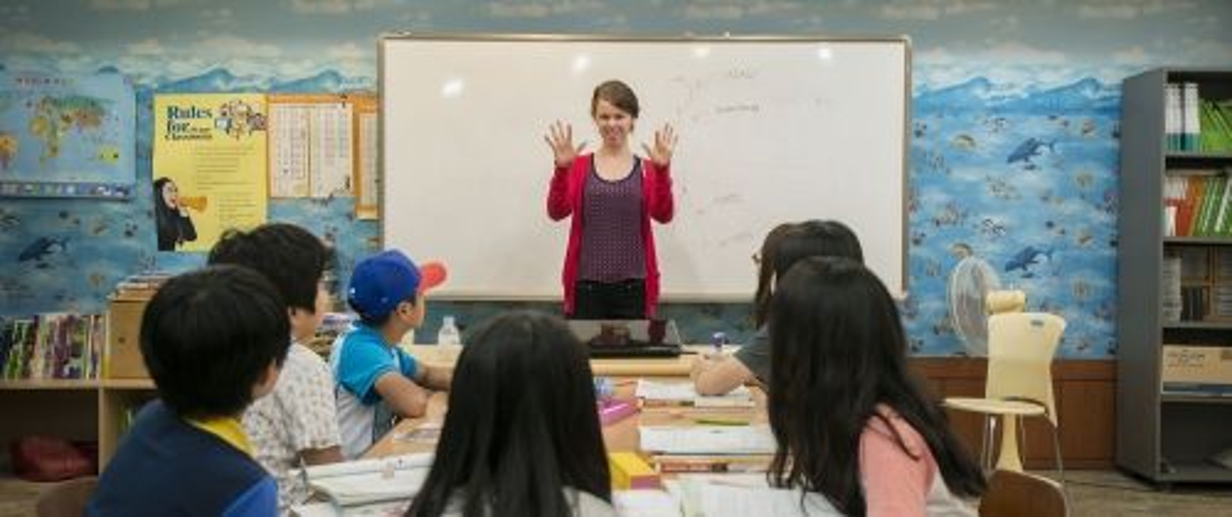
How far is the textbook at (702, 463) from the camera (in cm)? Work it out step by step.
Edge pixels: (650, 463), (769, 463)
Physical size: about 21.5 cm
Size in pixels = 769 - 650 = 119 px
Focal length: about 1190 px
Distance = focal length * physical size / size in pixels = 1190 * 21.5 / 119 = 215.0 cm
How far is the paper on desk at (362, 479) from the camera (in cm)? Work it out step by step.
Edge pixels: (308, 483), (429, 468)
Physical size: about 19.7 cm
Size in pixels = sqrt((429 - 308)^2 + (483 - 468)^2) = 122 px
Distance = focal length * physical size / size in pixels = 1190 * 19.7 / 122 = 192.2 cm
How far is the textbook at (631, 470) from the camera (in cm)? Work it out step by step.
Edge pixels: (610, 473), (658, 473)
Physical size: about 8.1 cm
Size in pixels = 658 - 610 = 48 px
Distance = focal length * physical size / size in pixels = 1190 * 8.1 / 48 = 200.8 cm
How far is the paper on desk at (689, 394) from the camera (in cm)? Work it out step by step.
Edge pixels: (635, 389), (752, 400)
Physical size: about 28.4 cm
Size in pixels = sqrt((752 - 635)^2 + (400 - 389)^2) = 118 px
Distance = focal length * physical size / size in pixels = 1190 * 28.4 / 118 = 286.4 cm
